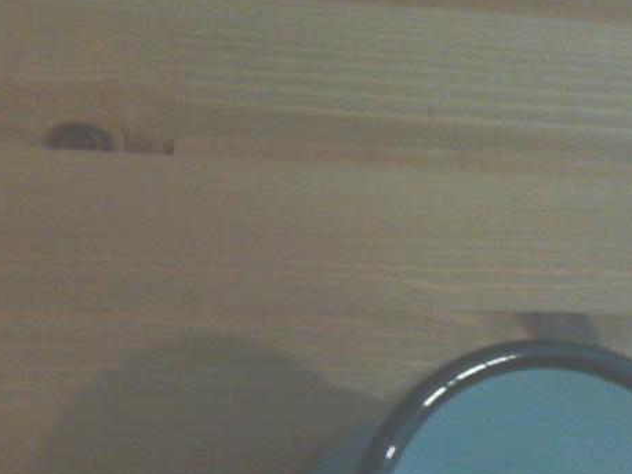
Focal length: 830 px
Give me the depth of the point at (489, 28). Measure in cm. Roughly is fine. 29
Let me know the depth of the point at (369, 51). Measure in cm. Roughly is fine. 28
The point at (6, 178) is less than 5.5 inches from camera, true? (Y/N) N
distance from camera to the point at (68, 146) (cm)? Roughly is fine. 24
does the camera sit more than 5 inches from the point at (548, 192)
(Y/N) Y
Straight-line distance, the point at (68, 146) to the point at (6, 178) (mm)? 20
